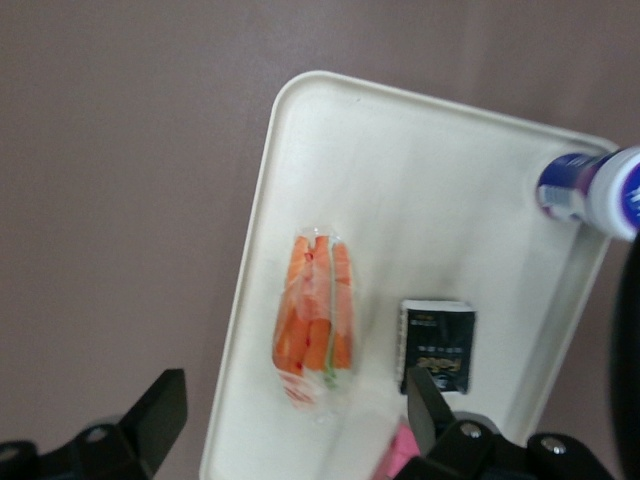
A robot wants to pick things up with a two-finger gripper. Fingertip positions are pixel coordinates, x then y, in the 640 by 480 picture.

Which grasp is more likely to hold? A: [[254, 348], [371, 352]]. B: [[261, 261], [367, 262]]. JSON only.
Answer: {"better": "A", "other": "misses"}

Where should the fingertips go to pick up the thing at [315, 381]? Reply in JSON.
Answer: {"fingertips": [[256, 337], [366, 349]]}

